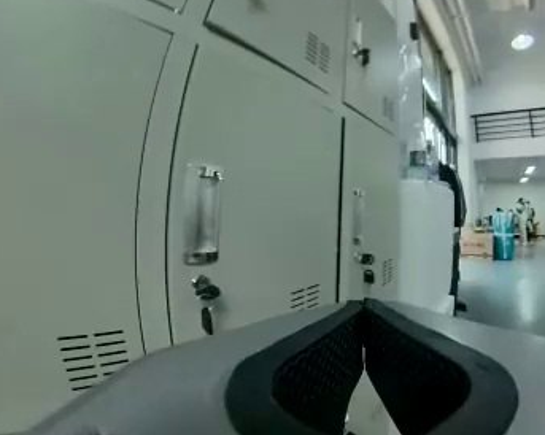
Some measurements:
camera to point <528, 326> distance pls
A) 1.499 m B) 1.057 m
B
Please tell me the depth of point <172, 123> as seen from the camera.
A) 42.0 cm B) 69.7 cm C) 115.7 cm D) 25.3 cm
D
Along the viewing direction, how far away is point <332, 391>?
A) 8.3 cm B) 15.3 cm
A
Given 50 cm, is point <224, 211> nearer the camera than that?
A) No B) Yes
B
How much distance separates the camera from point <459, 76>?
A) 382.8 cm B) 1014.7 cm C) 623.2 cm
A
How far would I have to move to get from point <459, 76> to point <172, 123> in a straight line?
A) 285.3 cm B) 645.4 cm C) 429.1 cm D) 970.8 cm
B
